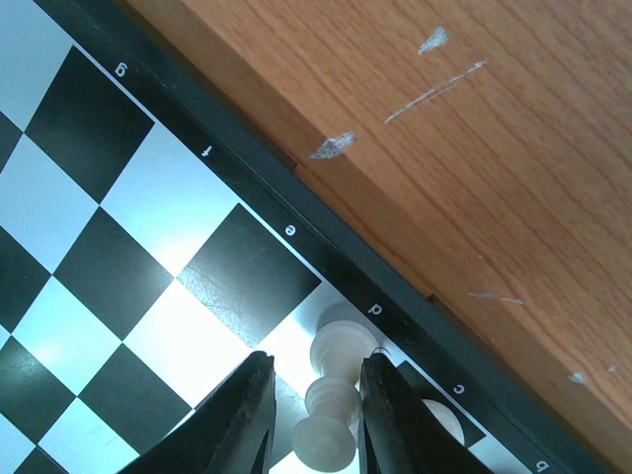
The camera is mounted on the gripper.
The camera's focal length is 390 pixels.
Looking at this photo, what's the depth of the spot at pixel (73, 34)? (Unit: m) 0.104 m
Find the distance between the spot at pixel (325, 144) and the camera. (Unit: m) 0.114 m
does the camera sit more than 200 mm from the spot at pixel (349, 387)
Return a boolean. false
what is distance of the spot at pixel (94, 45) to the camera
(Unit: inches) 4.1 in
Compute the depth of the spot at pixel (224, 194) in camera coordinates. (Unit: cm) 10.6 cm
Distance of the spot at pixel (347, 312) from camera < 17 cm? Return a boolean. true
